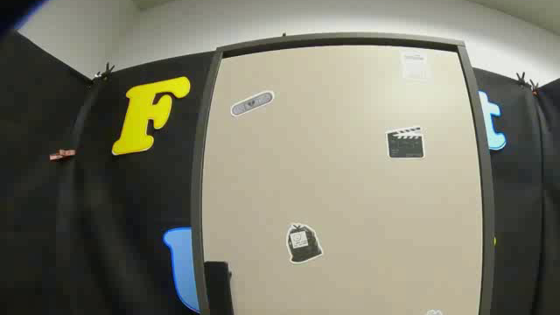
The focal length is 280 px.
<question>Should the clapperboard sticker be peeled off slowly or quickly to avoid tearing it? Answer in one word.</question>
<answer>Slowly</answer>
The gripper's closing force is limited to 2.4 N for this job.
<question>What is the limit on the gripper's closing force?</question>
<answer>The gripper's closing force is limited to 2.4 N.</answer>
<question>Looking at this photo, what's the depth of pixel (514, 226)? Give it in centimetres. Answer in a sentence.</question>
<answer>It's about 74.8 cm away.</answer>
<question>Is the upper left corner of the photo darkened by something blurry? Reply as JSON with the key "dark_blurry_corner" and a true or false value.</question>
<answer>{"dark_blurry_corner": true}</answer>
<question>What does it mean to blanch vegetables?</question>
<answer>Boil briefly, then chill in ice water</answer>
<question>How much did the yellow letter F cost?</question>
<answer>The photo can't show what the yellow letter cost.</answer>
